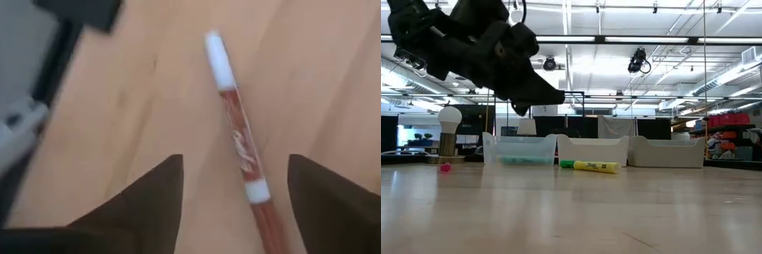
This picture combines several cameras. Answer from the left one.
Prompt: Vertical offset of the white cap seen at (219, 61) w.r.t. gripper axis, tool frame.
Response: The TCP, moving up or down in the tool frame to center on the white cap seen at (219, 61), needs to go 2.7 cm up.

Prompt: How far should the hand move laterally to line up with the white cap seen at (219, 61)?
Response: The off-center distance of the white cap seen at (219, 61) from the gripper centerline is 0.6 cm to the left.

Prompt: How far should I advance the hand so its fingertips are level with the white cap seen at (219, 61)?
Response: The gripper's remaining advance to be level with the white cap seen at (219, 61) is 6.5 cm.

